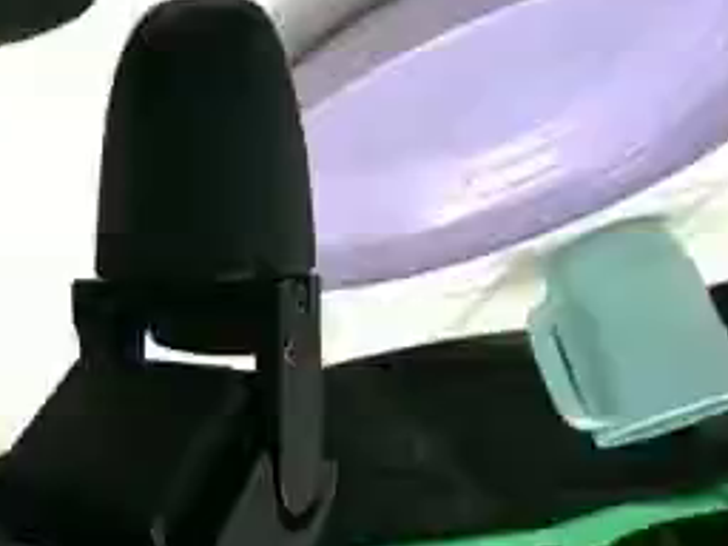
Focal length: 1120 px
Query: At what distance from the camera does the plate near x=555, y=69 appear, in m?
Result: 0.354 m
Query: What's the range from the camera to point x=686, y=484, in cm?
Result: 110.8 cm
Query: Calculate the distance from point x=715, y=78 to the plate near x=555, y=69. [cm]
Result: 5.8 cm
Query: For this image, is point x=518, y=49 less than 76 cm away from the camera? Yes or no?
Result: yes
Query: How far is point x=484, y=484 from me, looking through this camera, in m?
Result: 1.021 m
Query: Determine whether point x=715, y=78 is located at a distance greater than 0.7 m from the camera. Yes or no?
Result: no
